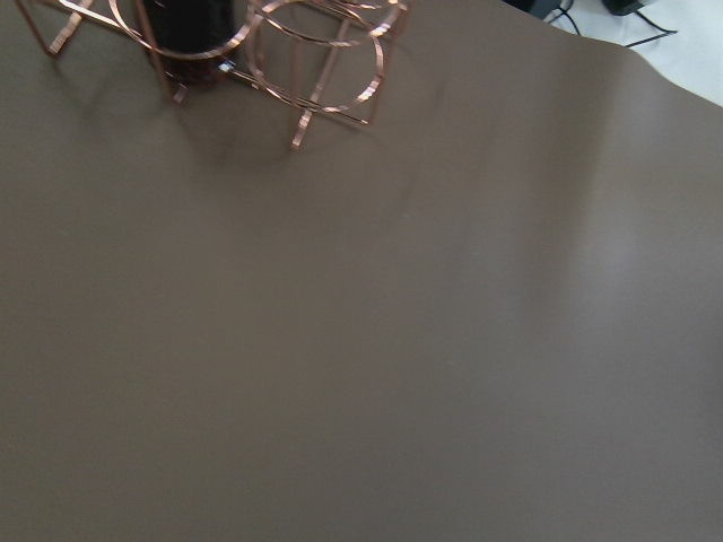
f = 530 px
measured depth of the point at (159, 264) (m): 0.33
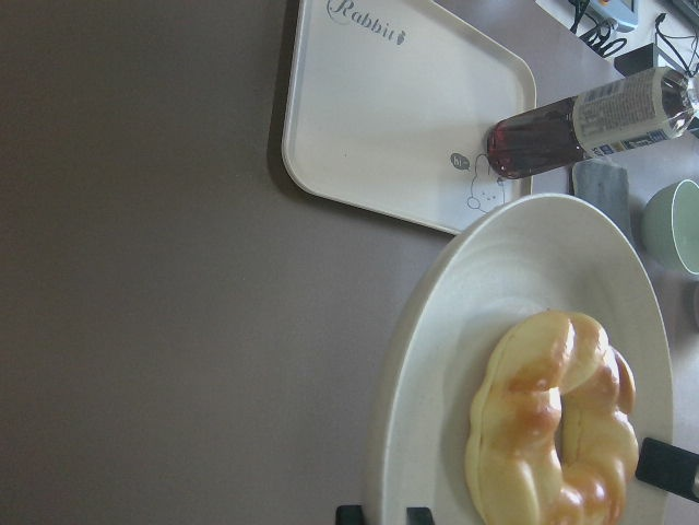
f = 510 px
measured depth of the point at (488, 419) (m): 0.19
